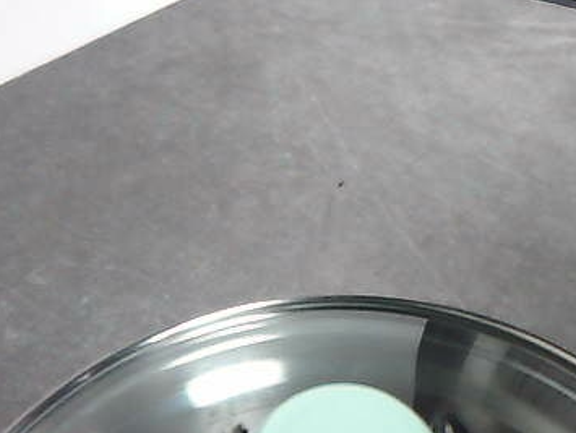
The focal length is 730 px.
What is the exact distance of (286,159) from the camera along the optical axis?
0.509 metres

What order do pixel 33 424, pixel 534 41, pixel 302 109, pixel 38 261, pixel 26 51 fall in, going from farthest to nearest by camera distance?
pixel 534 41 > pixel 26 51 > pixel 302 109 > pixel 38 261 > pixel 33 424

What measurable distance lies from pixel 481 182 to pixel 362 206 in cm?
8.5

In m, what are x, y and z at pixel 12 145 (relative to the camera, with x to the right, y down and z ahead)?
(-0.187, -0.048, 0.525)

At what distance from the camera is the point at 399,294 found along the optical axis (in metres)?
0.402

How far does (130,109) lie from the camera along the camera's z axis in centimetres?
56.2

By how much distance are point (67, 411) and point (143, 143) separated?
38.0 centimetres

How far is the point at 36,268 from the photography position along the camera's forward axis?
0.424 metres

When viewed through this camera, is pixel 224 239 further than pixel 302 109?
No

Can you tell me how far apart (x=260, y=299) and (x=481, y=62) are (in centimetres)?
33.1

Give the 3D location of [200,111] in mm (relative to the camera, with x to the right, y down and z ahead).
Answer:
(-64, -78, 562)

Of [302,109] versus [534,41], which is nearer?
[302,109]

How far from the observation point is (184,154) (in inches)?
20.23

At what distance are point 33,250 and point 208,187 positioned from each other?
0.369 ft

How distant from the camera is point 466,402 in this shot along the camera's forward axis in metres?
0.158

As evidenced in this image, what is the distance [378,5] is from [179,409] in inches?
23.97

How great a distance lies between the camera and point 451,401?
0.522 feet

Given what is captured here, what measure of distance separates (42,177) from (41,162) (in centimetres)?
1.8

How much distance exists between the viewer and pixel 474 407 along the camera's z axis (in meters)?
0.157

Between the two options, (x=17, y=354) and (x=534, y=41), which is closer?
(x=17, y=354)

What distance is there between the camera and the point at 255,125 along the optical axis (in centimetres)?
54.4

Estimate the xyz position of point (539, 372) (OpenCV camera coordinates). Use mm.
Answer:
(55, 34, 155)

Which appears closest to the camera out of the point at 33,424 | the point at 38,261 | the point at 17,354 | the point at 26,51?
the point at 33,424
